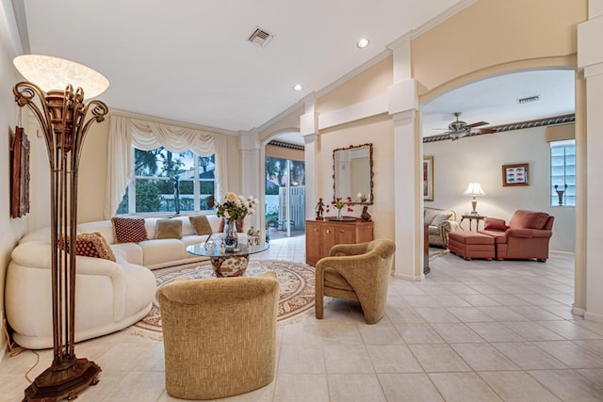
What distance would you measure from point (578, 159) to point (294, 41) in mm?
3379

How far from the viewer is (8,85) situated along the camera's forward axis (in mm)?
2254

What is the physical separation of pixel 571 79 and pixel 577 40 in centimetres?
210

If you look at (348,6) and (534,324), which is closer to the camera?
(534,324)

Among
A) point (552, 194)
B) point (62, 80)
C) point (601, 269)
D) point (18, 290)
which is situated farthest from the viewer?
point (552, 194)

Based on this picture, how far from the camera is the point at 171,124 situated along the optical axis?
541cm

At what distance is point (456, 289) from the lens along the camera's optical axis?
131 inches

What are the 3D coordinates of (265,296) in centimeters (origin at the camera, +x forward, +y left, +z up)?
(156, 22, -58)

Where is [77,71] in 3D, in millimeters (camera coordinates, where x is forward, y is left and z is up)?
(1585, 1381, 802)

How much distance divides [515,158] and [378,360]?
622 cm

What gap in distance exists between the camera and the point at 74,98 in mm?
1577

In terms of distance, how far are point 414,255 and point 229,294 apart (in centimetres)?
289

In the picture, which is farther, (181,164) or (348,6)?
(181,164)

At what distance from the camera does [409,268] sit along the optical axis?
142 inches

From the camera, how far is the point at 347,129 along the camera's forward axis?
4.44m

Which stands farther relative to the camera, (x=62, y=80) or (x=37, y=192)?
(x=37, y=192)

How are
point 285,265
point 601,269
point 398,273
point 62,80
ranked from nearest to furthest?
1. point 62,80
2. point 601,269
3. point 398,273
4. point 285,265

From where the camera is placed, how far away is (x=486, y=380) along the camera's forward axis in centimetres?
166

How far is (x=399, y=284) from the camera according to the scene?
137 inches

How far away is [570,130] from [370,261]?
19.3 feet

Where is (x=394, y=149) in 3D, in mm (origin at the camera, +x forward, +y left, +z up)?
(3758, -1358, 758)

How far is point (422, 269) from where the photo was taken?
3639 millimetres

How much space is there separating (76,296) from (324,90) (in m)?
4.46
